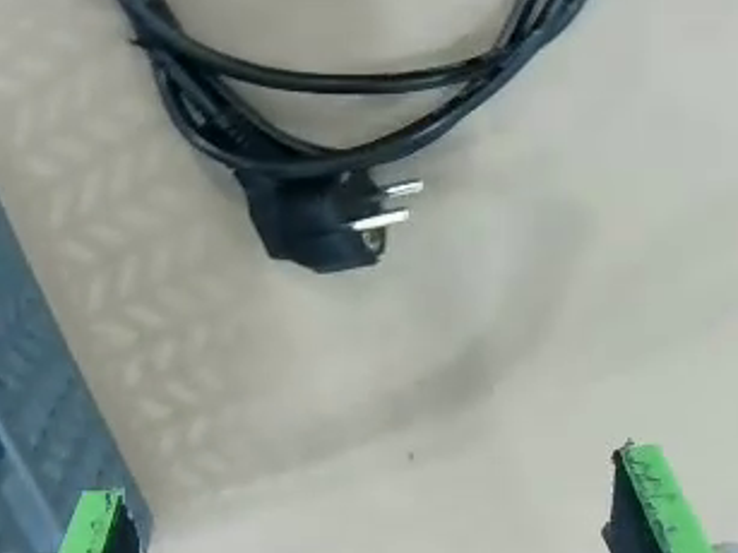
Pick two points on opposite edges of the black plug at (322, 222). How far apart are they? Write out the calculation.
Physical size ~ 4.8 cm
Endpoints: (253, 222), (400, 222)
Size in the image = 400 - 253 = 147 px
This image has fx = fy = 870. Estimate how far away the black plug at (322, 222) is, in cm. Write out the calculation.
Distance from the camera = focal length * physical size / size in the image = 870 * 4.8 / 147 = 28.4 cm
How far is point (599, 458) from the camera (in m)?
0.341
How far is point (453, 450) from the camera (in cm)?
33.4
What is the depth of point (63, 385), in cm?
29.2
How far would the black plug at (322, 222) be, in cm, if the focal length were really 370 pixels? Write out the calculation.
Distance from the camera = focal length * physical size / size in the image = 370 * 4.8 / 147 = 12.1 cm
